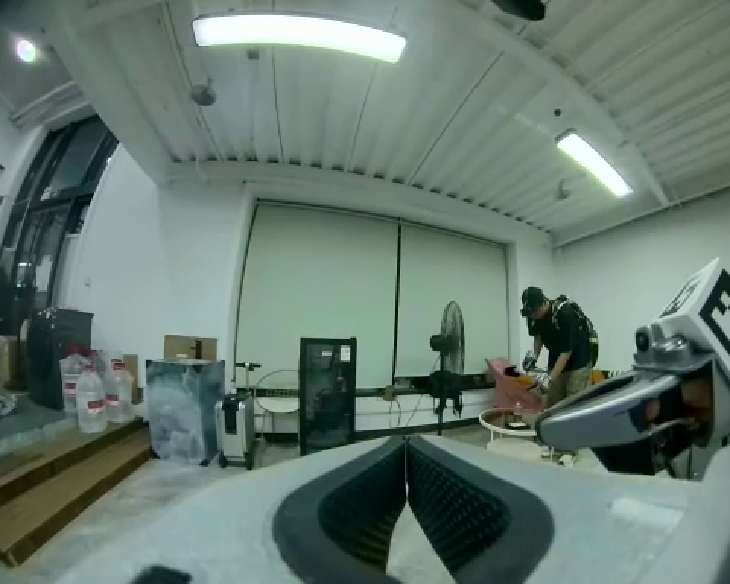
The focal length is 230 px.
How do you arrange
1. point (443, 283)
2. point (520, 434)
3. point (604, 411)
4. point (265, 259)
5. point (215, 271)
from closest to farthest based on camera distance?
point (604, 411) → point (520, 434) → point (215, 271) → point (265, 259) → point (443, 283)

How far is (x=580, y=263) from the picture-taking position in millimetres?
2563

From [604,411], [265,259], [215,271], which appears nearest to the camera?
[604,411]

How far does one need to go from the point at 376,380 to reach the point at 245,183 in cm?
254.5

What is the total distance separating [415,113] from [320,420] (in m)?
2.442

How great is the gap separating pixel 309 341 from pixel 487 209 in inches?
110.21

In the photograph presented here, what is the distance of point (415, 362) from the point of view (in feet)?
8.216

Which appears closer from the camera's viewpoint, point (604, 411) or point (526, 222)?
point (604, 411)

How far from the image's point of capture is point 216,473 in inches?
47.28

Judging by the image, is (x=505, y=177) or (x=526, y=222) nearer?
(x=505, y=177)

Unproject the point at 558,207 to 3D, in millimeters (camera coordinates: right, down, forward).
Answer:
(2509, -1223, 2363)

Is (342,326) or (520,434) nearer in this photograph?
(520,434)

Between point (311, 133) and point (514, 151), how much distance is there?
1897 millimetres

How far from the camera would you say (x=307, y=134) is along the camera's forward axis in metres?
1.961

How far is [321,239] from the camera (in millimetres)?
2540

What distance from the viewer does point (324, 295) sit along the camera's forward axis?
2.432 meters

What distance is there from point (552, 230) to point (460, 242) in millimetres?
1720

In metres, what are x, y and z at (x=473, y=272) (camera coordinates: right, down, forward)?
(1.442, -0.283, 2.864)

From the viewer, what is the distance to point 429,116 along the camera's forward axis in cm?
165.7

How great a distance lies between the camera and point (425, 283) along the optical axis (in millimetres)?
2691

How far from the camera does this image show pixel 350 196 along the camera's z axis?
2422mm

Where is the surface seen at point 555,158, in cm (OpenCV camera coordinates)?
(179.8, -139.6, 166.4)

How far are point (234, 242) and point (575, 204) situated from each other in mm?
3990
